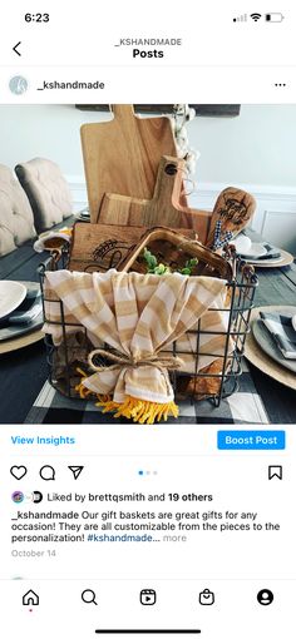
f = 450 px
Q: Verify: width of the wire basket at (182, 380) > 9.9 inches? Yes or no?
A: Yes
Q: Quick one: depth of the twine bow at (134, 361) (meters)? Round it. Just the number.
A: 0.66
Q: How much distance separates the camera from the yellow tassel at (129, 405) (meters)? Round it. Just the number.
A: 0.67
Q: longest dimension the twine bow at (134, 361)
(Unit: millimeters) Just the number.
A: 140
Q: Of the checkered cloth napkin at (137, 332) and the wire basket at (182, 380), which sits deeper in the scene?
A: wire basket
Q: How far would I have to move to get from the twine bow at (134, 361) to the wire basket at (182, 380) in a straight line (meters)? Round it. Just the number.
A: 0.12
